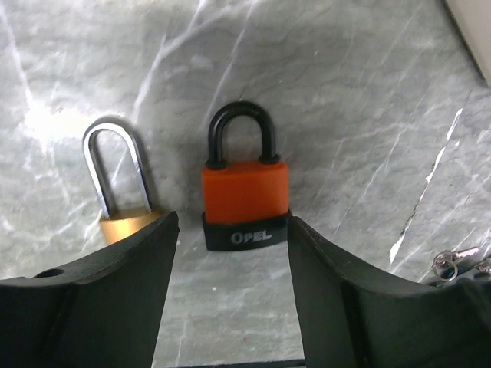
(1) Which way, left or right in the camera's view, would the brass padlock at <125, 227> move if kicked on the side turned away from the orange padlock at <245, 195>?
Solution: Right
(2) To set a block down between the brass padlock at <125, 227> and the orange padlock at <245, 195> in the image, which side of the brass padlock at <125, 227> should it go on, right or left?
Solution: Right
